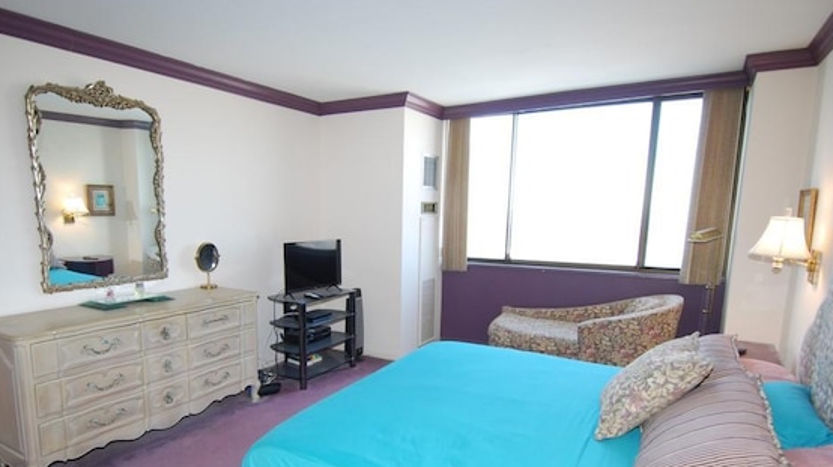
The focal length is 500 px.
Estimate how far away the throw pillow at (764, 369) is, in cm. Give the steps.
Opposite edges: (743, 366), (794, 376)
Physical size ≈ 25.2 cm
Size in the image = √((794 − 743)² + (376 − 366)²) = 52 px
Distance = focal length × physical size ÷ size in the image = 500 × 25.2 ÷ 52 = 242.3 cm
